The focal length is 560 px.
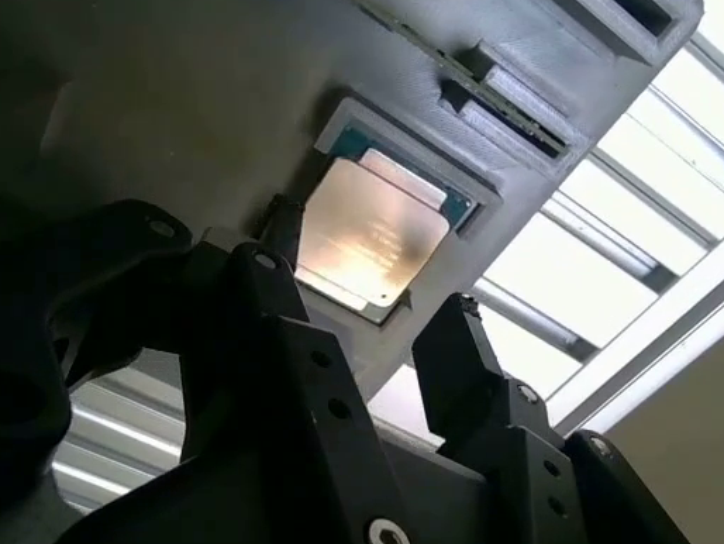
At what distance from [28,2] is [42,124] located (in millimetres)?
33

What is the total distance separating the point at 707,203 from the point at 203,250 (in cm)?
17.2

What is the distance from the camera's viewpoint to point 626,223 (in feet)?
0.647

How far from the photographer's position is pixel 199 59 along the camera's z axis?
159 millimetres

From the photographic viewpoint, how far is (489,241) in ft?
0.620

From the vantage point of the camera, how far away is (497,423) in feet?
0.364

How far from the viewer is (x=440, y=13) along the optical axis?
0.155 m

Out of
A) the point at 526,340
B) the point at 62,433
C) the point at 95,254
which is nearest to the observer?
the point at 62,433

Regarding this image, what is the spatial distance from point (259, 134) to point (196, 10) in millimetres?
37

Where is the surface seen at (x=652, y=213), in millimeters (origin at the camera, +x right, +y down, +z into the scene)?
(101, -20, 196)

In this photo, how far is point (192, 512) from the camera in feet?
0.205

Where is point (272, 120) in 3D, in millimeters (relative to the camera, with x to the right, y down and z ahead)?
(-27, -45, 168)

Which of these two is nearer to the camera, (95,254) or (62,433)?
(62,433)

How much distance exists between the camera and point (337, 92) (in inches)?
6.48

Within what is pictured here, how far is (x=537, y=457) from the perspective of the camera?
0.303 feet

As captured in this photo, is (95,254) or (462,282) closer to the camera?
(95,254)

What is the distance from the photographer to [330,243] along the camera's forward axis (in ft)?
0.565

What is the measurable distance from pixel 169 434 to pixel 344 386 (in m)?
0.187

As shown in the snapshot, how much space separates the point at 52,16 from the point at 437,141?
4.47 inches

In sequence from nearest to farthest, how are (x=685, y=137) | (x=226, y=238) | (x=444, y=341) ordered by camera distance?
(x=226, y=238) < (x=444, y=341) < (x=685, y=137)

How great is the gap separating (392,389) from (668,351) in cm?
11.3

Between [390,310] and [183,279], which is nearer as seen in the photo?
[183,279]

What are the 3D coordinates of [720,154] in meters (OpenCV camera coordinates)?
(0.118, -0.039, 0.186)
